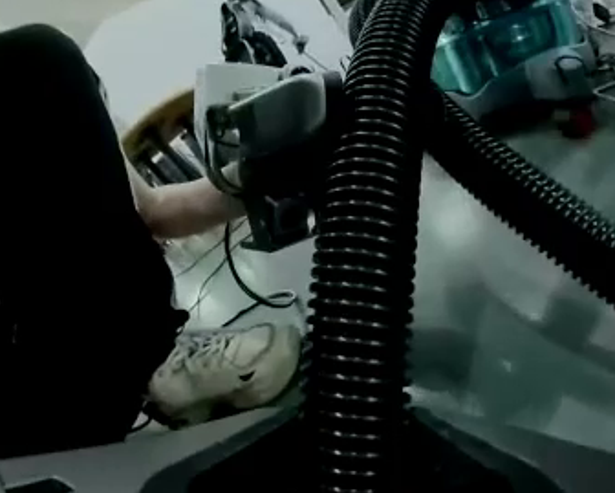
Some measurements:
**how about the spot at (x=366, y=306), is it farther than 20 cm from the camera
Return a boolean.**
False

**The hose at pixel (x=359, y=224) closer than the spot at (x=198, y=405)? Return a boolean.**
True

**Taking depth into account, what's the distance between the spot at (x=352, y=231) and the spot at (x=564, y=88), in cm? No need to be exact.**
39 cm

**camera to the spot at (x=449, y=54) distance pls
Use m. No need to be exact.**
0.36 m

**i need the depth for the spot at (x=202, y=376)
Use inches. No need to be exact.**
11 in

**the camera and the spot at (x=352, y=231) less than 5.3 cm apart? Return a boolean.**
False

